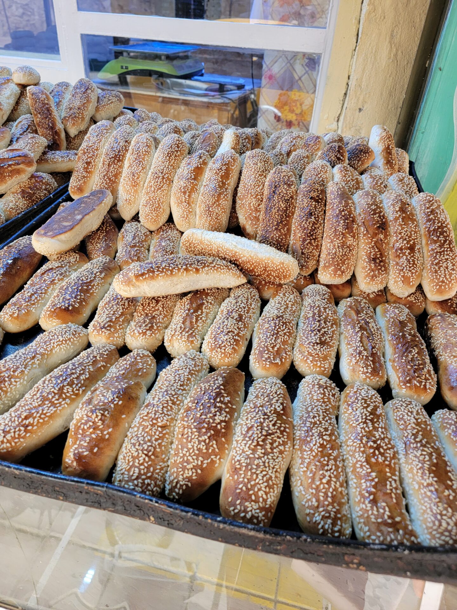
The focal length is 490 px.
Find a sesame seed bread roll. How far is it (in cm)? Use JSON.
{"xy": [318, 462], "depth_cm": 42.0}
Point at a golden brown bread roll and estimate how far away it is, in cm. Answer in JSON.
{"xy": [372, 470], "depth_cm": 41.4}
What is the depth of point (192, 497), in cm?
42.0
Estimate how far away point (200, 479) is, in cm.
42.1
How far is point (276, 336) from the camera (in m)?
0.529
